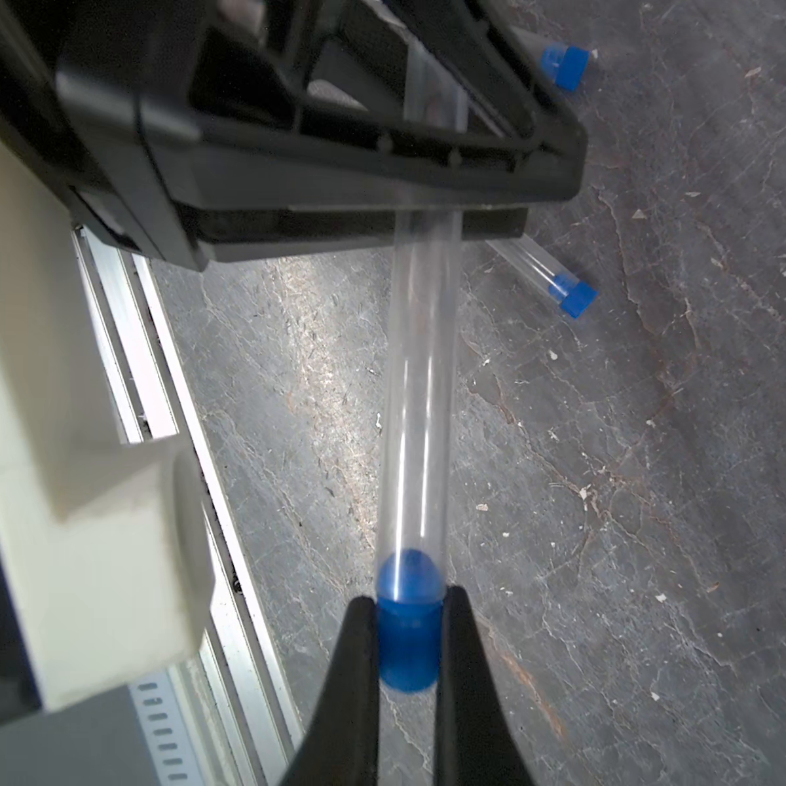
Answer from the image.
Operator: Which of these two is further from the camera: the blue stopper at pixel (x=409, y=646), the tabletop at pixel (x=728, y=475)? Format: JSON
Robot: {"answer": "tabletop"}
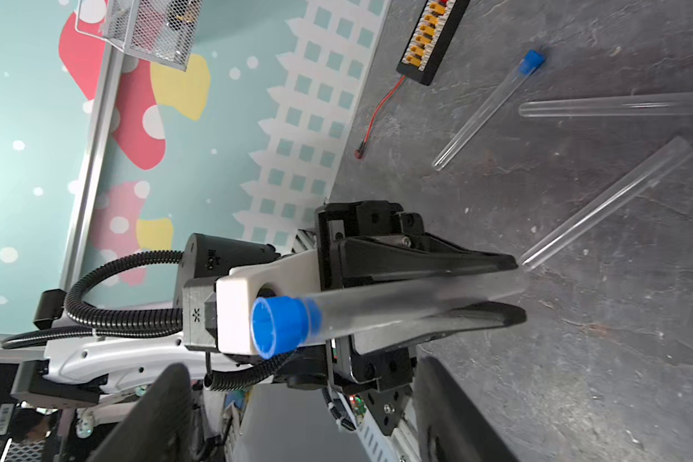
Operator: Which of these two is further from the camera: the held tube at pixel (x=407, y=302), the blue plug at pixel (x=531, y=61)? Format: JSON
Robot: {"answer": "blue plug"}
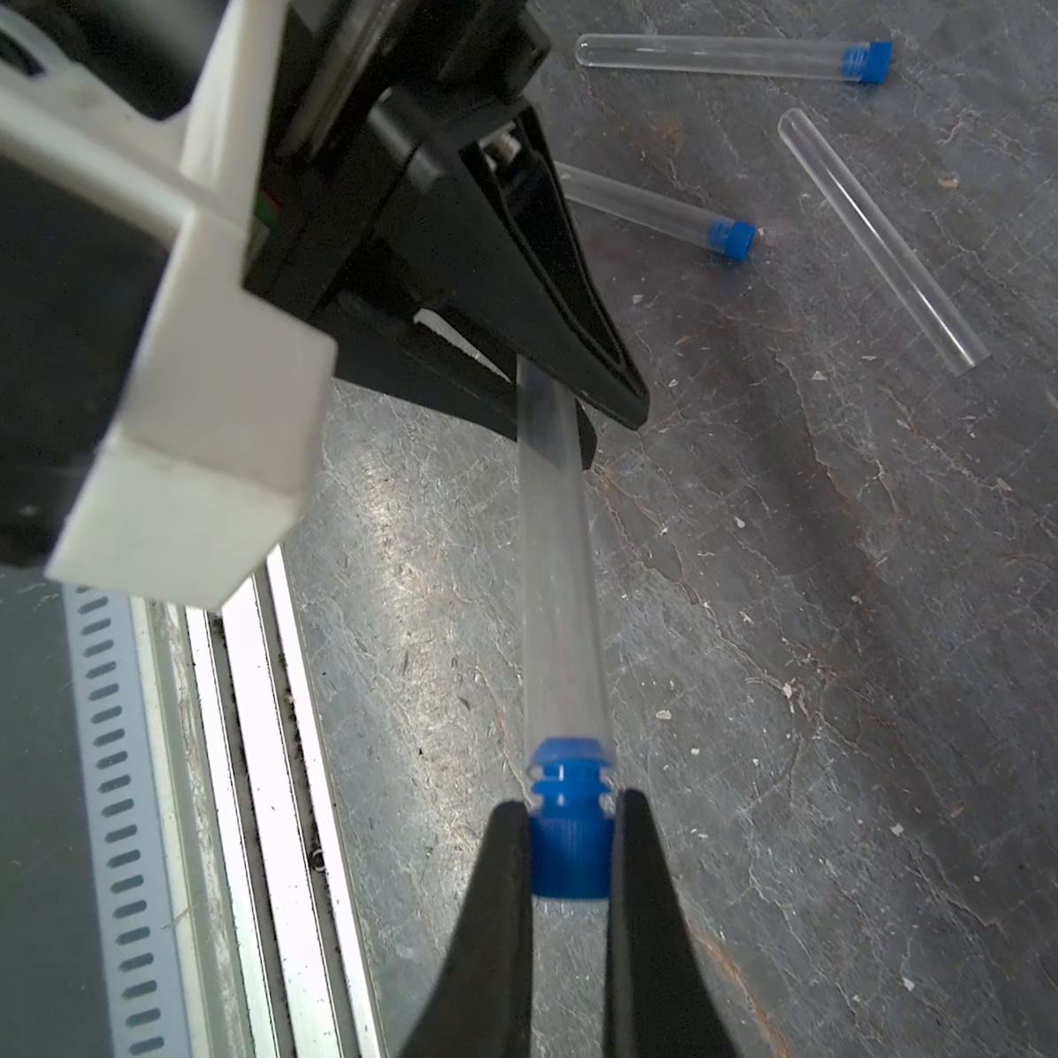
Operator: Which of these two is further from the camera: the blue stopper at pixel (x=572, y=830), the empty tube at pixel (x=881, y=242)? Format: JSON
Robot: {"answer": "empty tube"}
